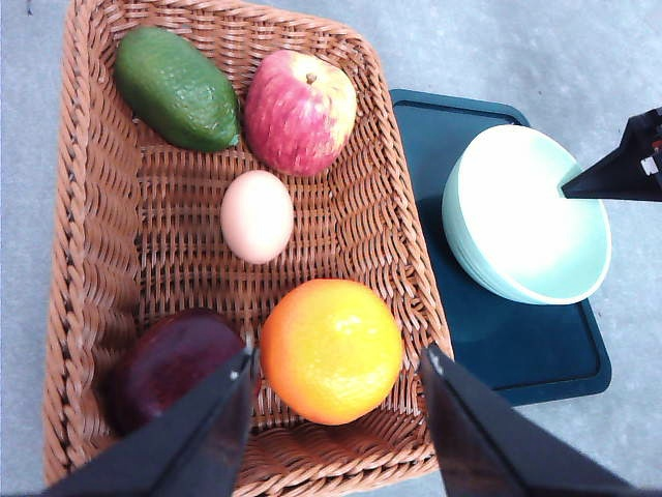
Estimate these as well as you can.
Prompt: In terms of distance to the camera, which is greater: the dark tray or the green avocado?
Response: dark tray

Prompt: In terms of distance to the camera, which is greater: the light-brown egg or the orange fruit at (331, 351)?
Response: light-brown egg

Prompt: In terms of distance to the camera, which is greater: the wicker basket or the red-yellow apple?
Response: red-yellow apple

Prompt: In terms of distance to the camera, which is greater: the green bowl or the dark purple fruit at (171, 362)?
Response: green bowl

Prompt: the red-yellow apple, width
[millimetres] Number only.
Response: 68

Prompt: How wide does the hand have to open to take the green avocado (millimetres)? Number only.
Response: 55

Prompt: Tell me how wide the orange fruit at (331, 351) is. [millimetres] Number only.
Response: 75

